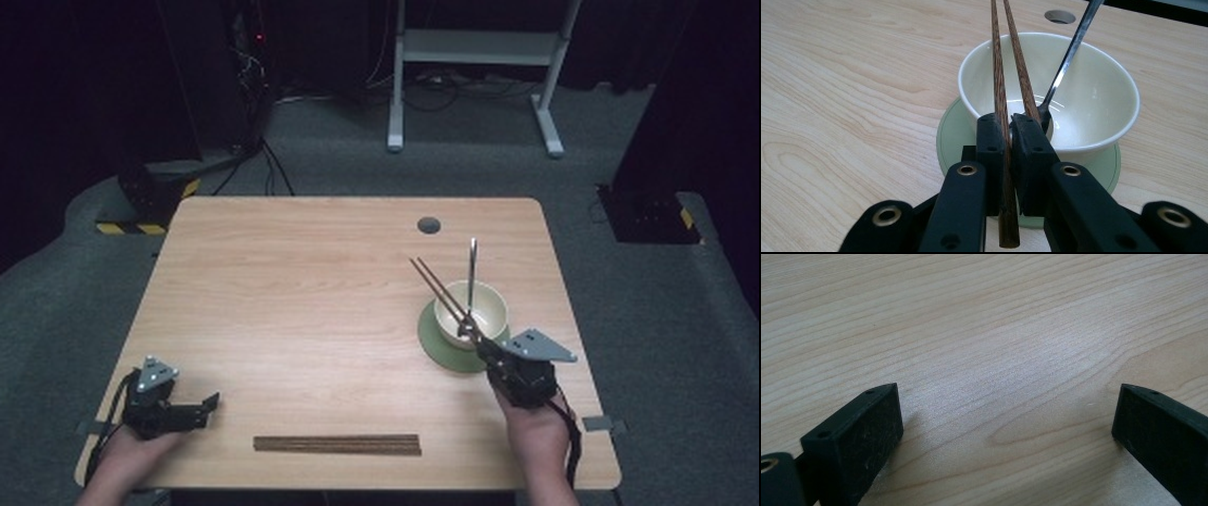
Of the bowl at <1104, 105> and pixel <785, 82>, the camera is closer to the bowl at <1104, 105>.
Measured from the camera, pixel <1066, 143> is 20.2 cm away.
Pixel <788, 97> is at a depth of 24.6 cm.
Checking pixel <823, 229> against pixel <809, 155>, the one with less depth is pixel <823, 229>.
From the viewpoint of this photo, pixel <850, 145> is 20.8 cm away.
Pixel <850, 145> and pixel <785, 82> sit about 13.4 cm from each other.
